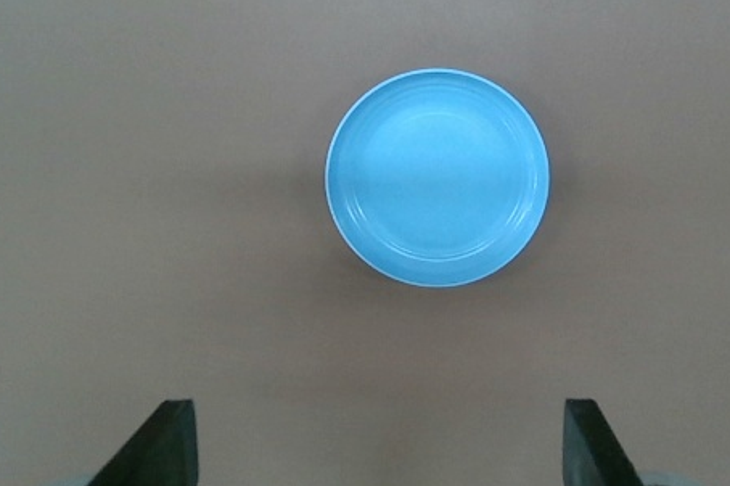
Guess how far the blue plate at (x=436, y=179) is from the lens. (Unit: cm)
57.0 centimeters from the camera.
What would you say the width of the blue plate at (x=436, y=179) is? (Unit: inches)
Close to 7.7 inches.
